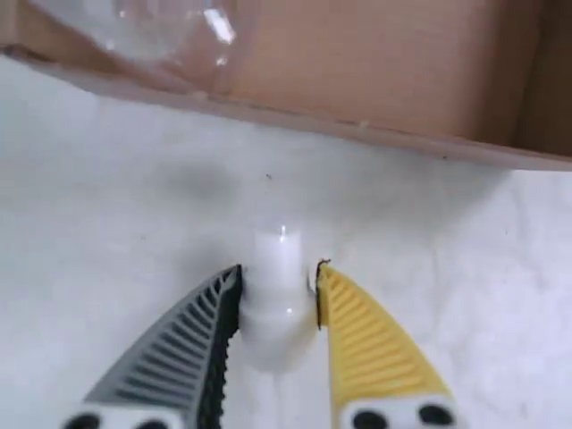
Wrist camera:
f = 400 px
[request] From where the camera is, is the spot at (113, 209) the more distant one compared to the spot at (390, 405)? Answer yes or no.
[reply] yes
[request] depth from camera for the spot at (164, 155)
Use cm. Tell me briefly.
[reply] Somewhere near 13.6 cm.
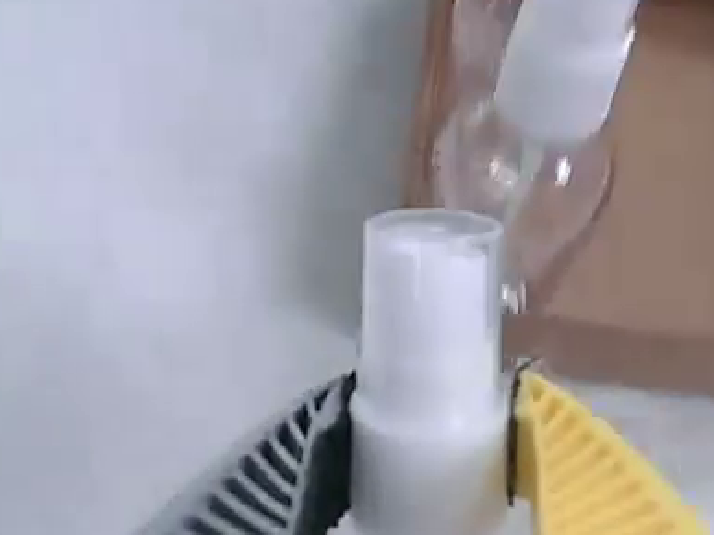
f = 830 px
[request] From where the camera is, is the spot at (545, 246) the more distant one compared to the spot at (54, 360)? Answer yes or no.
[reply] no
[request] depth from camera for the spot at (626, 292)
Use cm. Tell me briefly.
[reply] Somewhere near 26.0 cm.
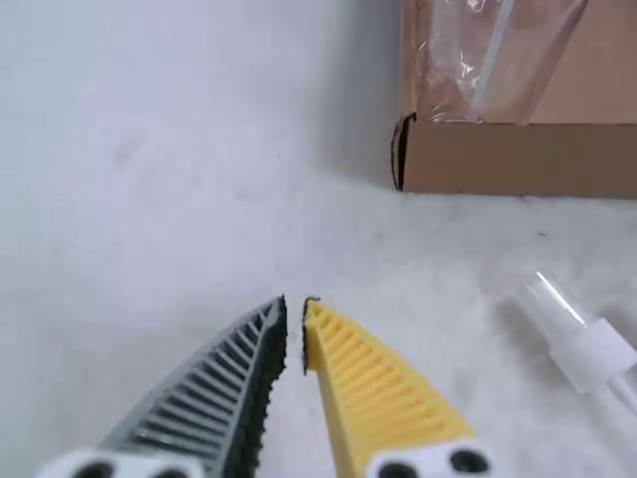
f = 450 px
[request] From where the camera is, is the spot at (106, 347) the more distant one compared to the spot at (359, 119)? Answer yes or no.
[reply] no
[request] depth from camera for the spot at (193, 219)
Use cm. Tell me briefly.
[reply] Somewhere near 20.1 cm.
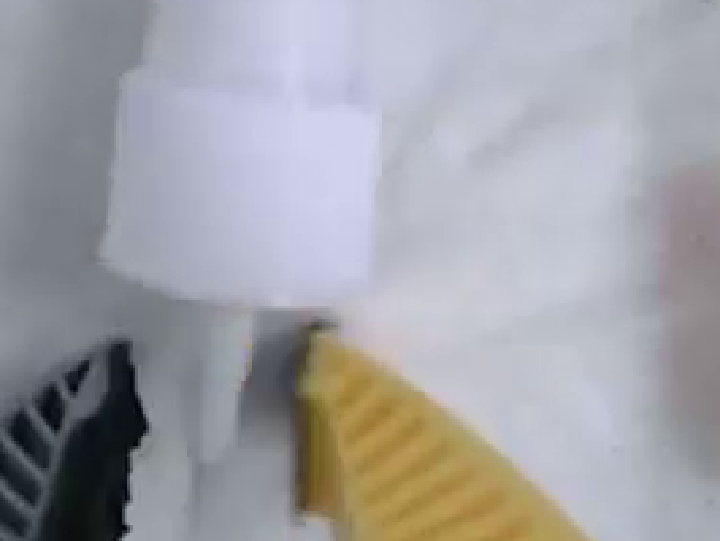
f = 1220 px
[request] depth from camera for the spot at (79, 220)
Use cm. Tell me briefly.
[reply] Somewhere near 13.7 cm.
